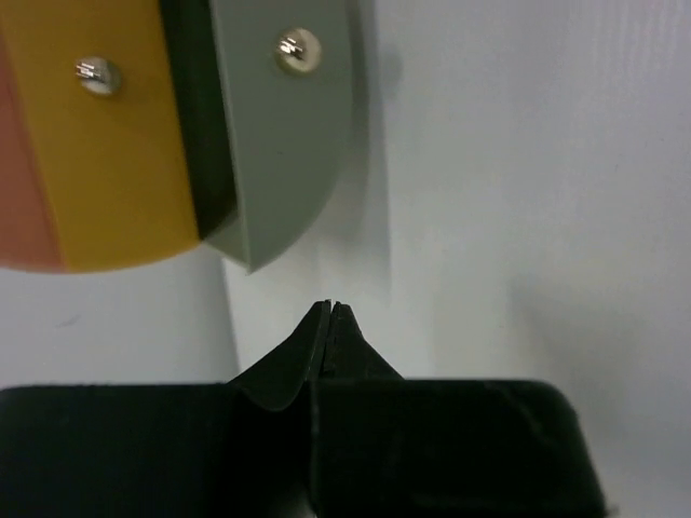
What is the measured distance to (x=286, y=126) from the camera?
0.22 m

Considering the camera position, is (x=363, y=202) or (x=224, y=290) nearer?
(x=363, y=202)

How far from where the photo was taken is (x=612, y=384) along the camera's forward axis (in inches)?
6.81

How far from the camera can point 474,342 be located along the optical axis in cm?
23.2

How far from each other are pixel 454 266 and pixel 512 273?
37 mm

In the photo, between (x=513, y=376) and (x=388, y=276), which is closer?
(x=513, y=376)

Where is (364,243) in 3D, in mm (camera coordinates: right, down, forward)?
(10, -11, 299)

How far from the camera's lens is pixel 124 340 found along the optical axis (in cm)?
61.4

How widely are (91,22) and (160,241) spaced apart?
0.426 feet

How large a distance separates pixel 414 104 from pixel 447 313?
0.390 ft

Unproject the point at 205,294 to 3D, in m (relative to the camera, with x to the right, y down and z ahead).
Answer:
(-0.225, 0.054, 0.660)

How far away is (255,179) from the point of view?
216mm

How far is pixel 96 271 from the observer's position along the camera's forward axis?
26.4cm

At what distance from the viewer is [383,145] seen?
257mm

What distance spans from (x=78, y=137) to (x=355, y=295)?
206 millimetres

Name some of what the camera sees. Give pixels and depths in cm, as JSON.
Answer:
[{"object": "grey-green drawer", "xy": [286, 130], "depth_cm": 22.2}]

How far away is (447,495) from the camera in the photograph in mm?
29

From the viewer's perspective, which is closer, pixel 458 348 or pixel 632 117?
pixel 632 117
